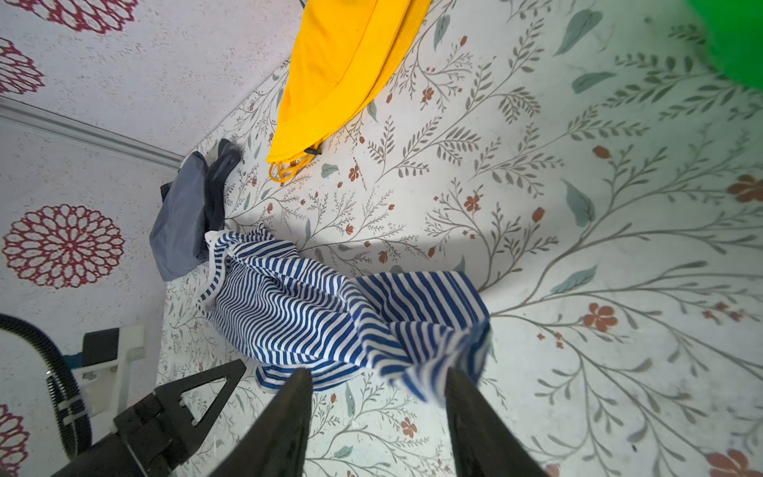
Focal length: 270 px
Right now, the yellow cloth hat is three hundred forty-eight millimetres from the gripper tips.
